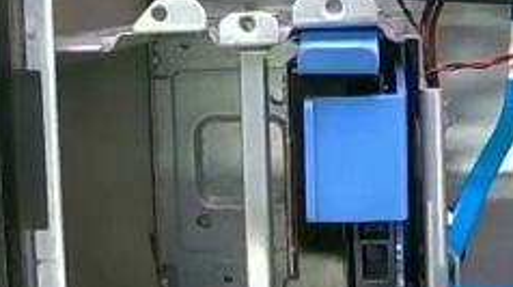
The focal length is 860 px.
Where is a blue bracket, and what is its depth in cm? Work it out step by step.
Pixel: (354, 139)
Opposite edges: (348, 29), (362, 221)
Span in pixels = sqrt((362 - 348)^2 + (221 - 29)^2) = 193 px
True span: about 4.0 cm
Depth = focal length * true span / span in pixels = 860 * 4.0 / 193 = 17.8 cm
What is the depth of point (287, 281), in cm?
18.4
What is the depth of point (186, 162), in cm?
33.4
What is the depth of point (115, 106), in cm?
28.4
